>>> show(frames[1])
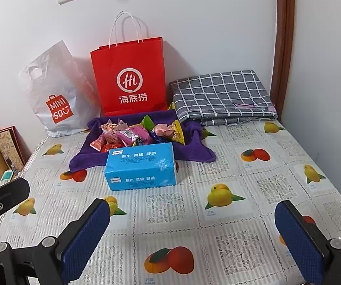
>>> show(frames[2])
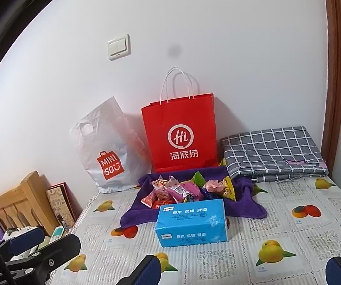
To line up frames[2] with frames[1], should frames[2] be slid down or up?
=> up
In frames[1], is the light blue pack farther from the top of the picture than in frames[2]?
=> no
